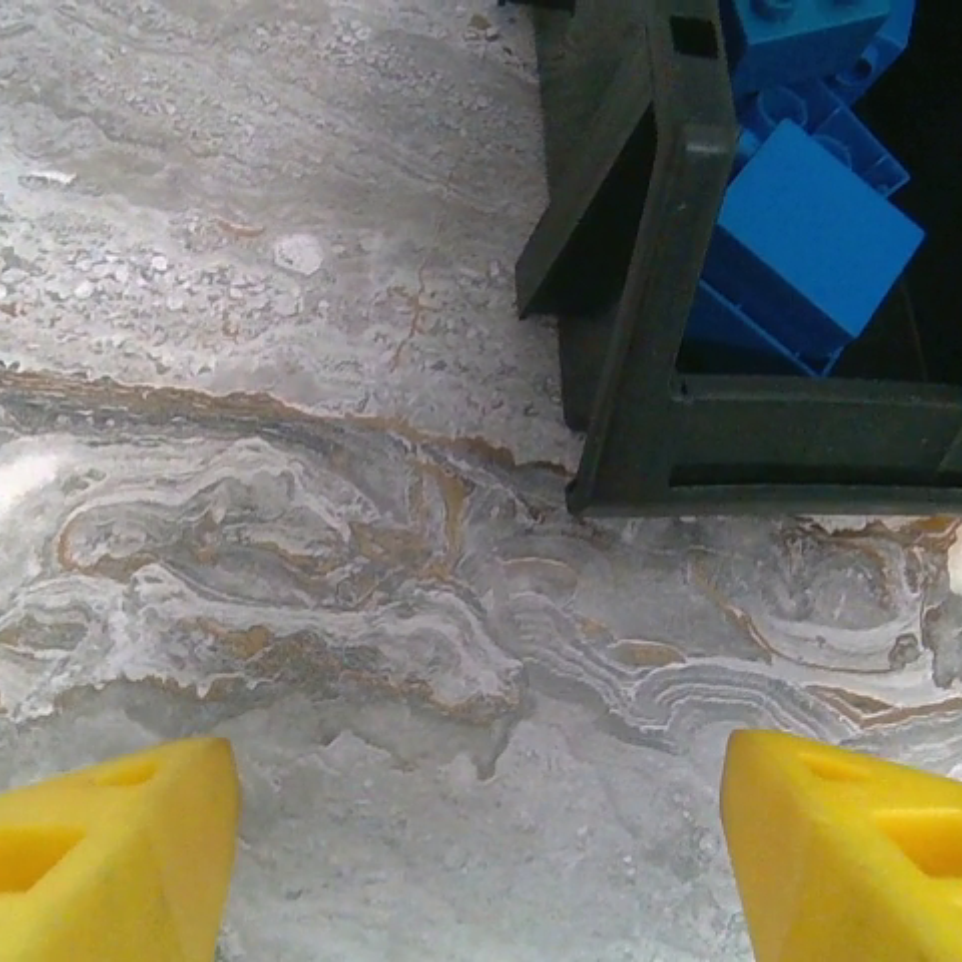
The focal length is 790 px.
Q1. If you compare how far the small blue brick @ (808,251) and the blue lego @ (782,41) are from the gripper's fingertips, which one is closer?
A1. the small blue brick

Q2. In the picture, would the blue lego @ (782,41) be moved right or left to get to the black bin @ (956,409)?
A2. right

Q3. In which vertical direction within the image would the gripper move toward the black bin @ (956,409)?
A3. up

